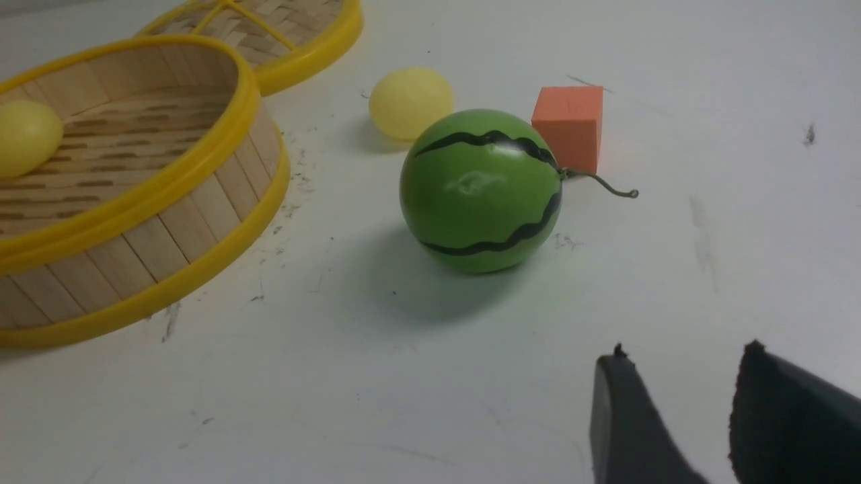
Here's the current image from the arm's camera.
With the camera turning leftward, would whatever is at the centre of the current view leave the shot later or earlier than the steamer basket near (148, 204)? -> Earlier
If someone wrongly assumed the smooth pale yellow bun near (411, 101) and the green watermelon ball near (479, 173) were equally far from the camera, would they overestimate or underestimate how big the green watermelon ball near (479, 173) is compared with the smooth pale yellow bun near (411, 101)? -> Overestimate
